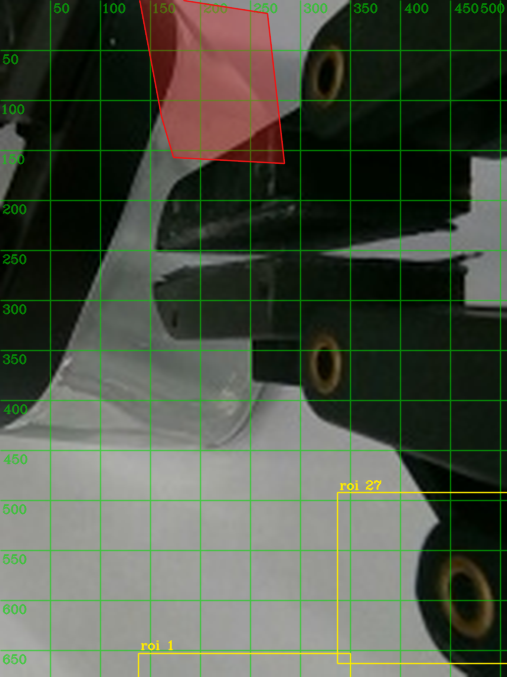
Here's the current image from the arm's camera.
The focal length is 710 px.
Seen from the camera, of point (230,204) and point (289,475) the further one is point (289,475).
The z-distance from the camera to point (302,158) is 3.0 inches.
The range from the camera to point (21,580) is 6.9 inches.
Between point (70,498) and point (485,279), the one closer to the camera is point (485,279).
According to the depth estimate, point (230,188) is 3.3 inches from the camera.
